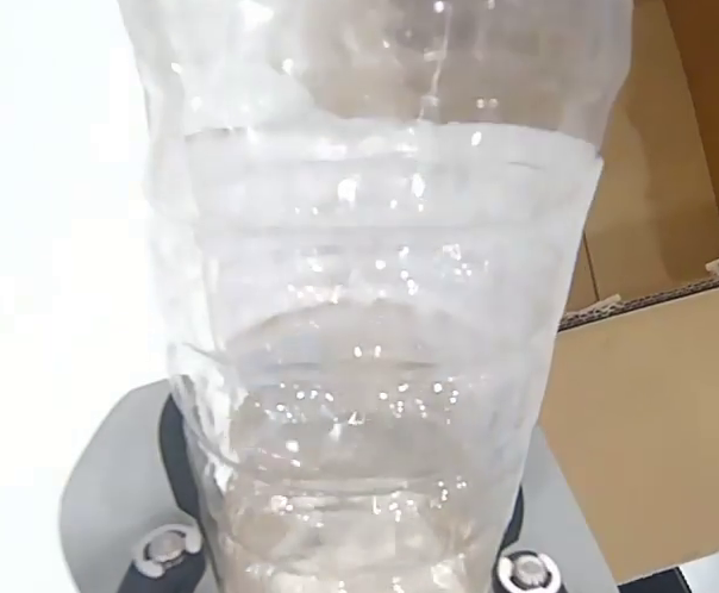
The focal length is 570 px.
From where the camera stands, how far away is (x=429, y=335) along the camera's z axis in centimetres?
7.9

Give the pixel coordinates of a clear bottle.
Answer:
[376,275]

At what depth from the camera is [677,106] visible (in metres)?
0.432

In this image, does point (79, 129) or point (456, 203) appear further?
point (79, 129)

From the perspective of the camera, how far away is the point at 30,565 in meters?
0.386

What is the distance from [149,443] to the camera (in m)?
0.103

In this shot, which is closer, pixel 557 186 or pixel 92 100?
pixel 557 186

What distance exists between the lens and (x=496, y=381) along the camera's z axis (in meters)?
0.085

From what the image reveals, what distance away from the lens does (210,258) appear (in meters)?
0.079

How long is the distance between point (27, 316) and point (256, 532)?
401 mm

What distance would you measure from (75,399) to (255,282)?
39.2 cm

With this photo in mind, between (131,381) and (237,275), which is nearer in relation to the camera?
(237,275)

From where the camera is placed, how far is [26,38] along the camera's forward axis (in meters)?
0.445

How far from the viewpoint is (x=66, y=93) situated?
17.40 inches

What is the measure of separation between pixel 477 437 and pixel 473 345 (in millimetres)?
15

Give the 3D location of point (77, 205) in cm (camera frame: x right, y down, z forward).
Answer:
(-20.4, -6.6, 43.1)

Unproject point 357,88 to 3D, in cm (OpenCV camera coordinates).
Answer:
(0.0, -2.4, 7.4)
